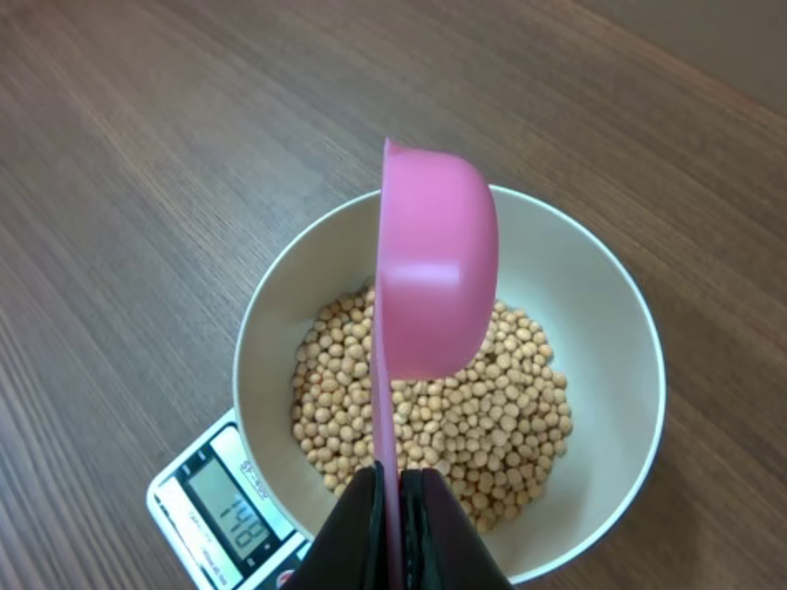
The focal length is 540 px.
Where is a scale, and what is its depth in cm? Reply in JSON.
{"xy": [237, 544], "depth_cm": 26.1}
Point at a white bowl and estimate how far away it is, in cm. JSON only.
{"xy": [565, 282], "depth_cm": 24.8}
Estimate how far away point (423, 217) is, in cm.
13.2
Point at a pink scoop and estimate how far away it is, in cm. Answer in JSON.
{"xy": [436, 247], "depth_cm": 13.0}
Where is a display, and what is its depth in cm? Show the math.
Position in the image: (227, 506)
Endpoints: (200, 470), (255, 547)
Size in pixels = sqrt((255 - 200)**2 + (547 - 470)**2) = 95 px
Actual size ~ 4.9 cm
Distance = focal length * actual size / size in pixels = 540 * 4.9 / 95 = 27.9 cm
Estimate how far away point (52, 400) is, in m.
0.319
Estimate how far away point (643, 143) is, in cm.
38.1
